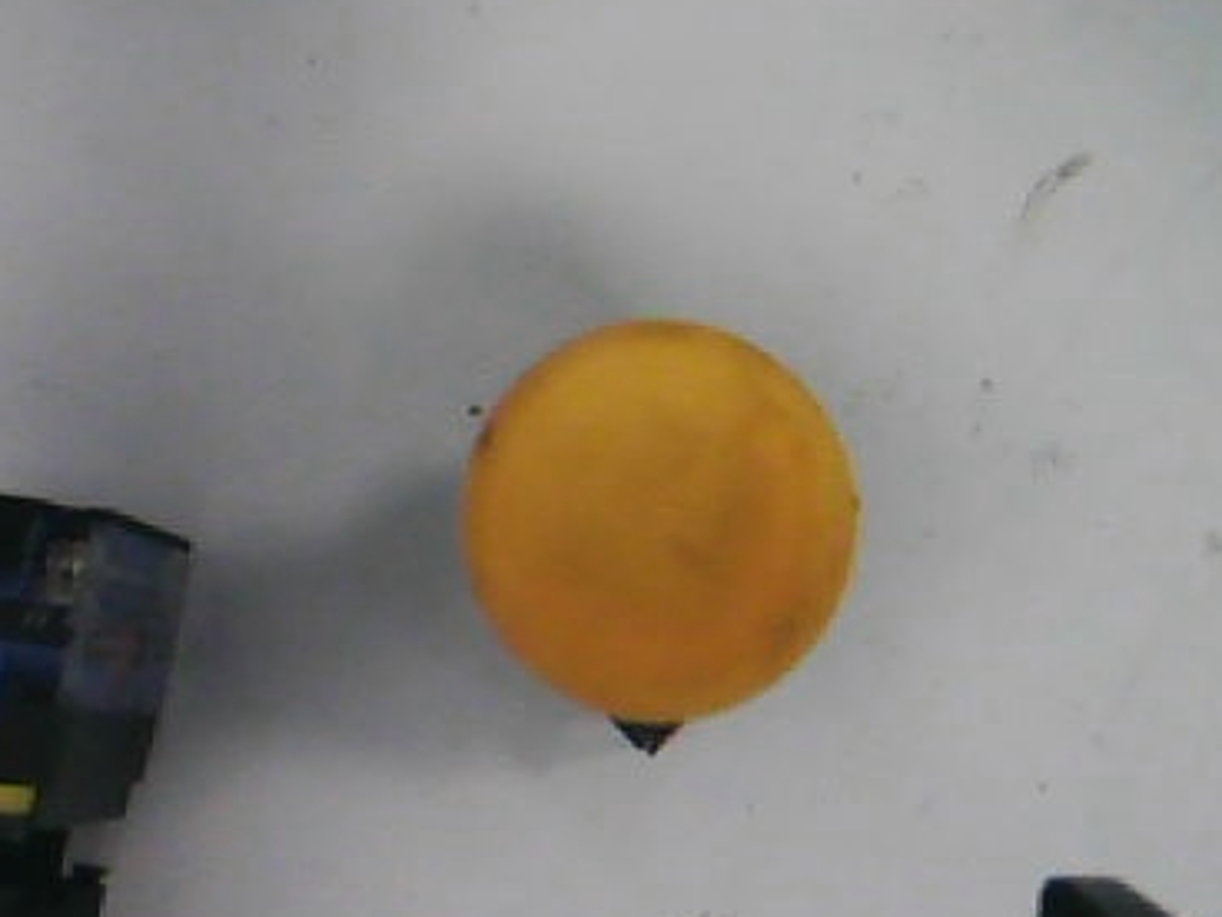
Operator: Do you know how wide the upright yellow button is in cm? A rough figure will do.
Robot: about 4 centimetres
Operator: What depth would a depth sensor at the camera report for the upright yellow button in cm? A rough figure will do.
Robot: about 15 centimetres
